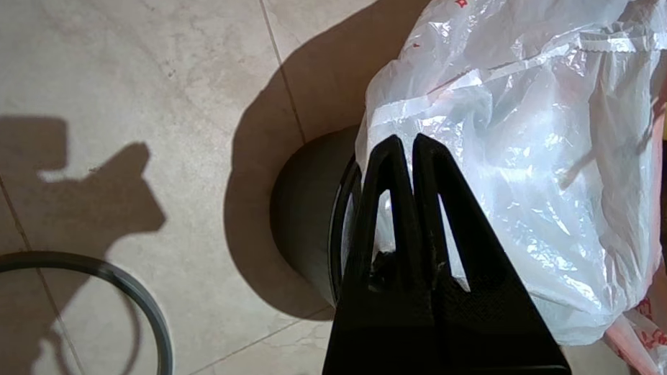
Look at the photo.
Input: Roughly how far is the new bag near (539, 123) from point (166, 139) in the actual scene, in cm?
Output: 38.5
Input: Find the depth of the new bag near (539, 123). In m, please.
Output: 0.325
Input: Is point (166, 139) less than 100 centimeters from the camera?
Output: Yes.
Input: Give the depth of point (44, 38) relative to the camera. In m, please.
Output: 0.473
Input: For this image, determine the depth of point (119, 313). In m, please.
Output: 0.508
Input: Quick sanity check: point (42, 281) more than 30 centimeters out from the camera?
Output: Yes.
